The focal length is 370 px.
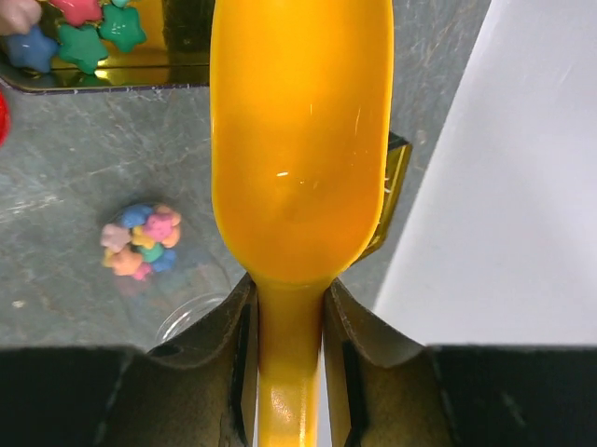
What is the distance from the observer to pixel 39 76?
0.177 metres

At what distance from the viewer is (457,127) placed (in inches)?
21.74

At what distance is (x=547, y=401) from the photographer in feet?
0.099

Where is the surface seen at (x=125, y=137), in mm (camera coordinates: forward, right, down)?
(259, -123, -62)

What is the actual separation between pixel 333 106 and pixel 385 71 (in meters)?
0.019

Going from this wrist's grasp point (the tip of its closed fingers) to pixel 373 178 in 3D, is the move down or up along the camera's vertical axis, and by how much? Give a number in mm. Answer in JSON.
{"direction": "up", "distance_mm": 35}

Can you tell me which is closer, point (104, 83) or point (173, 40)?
point (104, 83)

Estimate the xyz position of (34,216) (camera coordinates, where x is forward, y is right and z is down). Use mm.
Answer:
(251, -183, -6)

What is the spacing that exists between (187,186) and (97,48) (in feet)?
0.462

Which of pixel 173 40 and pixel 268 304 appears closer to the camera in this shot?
pixel 268 304

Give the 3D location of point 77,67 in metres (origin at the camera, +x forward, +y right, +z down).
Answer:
(0.193, -0.117, -0.084)

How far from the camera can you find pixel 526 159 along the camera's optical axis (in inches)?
19.55

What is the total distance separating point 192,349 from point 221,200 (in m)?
0.056

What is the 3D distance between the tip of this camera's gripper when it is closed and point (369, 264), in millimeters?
545

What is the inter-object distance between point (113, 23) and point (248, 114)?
136 mm

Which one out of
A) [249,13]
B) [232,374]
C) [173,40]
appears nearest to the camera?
[232,374]

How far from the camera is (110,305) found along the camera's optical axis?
34.0 cm

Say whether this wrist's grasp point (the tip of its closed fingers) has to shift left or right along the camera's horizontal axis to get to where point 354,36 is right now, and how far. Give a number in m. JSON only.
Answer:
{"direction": "right", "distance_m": 0.019}

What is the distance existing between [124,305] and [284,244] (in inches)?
11.65

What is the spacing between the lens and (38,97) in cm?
21.4

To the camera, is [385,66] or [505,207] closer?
[385,66]

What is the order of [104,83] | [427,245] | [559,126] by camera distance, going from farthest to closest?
[427,245], [559,126], [104,83]

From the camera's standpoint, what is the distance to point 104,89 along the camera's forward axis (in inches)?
7.15

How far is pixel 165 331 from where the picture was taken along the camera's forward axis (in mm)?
412

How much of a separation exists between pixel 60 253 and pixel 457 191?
0.551 m

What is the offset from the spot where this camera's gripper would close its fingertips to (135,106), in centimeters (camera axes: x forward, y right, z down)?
(10.3, -11.0, -10.3)

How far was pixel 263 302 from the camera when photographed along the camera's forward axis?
0.119 metres
